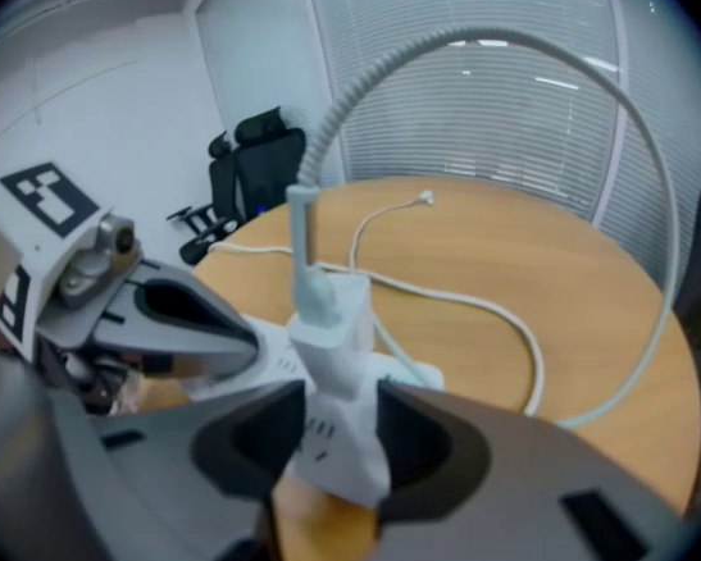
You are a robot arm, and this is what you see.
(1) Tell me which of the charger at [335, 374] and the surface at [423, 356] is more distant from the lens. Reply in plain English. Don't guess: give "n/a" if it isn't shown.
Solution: The surface at [423, 356] is further.
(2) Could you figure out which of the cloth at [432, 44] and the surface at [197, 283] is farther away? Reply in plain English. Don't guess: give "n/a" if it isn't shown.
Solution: n/a
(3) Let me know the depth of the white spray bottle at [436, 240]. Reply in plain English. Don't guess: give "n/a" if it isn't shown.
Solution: n/a
